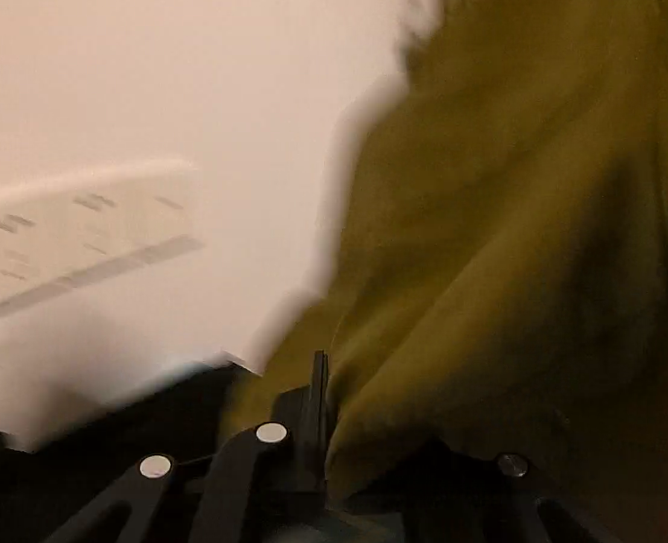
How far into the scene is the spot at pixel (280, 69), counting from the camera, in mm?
503
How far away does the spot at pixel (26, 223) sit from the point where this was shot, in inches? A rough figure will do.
10
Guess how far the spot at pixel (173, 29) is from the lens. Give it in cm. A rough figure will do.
33
